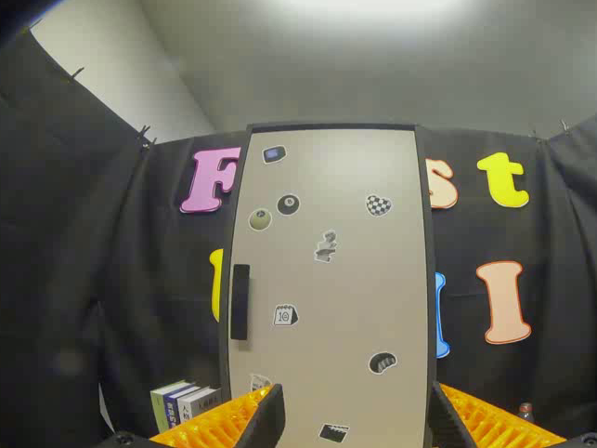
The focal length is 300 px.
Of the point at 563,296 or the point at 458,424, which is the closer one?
the point at 458,424

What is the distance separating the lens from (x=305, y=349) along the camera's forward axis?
470 mm

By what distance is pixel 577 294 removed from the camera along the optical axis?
0.636 metres

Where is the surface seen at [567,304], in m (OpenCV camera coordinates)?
(0.836, 0.261, 0.646)

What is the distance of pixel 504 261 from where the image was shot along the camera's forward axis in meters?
0.808

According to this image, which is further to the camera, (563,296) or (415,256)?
(563,296)

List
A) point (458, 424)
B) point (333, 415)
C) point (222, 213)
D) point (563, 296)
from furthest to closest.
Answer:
point (222, 213)
point (563, 296)
point (333, 415)
point (458, 424)

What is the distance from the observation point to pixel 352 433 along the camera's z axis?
405 mm

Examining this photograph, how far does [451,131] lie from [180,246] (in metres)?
1.146

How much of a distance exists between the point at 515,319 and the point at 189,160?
1.407 m

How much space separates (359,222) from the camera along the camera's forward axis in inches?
20.59

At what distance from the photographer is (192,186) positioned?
117.0cm

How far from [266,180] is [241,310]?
0.280m

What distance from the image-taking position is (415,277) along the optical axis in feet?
1.545

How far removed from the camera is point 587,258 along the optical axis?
646 millimetres

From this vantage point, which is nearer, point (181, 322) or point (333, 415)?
point (333, 415)

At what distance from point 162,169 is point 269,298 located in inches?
39.12

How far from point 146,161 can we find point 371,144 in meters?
1.088

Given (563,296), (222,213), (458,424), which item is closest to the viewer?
(458,424)

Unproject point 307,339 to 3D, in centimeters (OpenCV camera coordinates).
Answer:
(1.0, 21.9, 47.5)

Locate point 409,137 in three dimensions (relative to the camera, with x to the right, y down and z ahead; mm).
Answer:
(214, -209, 567)

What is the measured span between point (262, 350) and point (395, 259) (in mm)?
294

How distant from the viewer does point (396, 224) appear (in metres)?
0.508
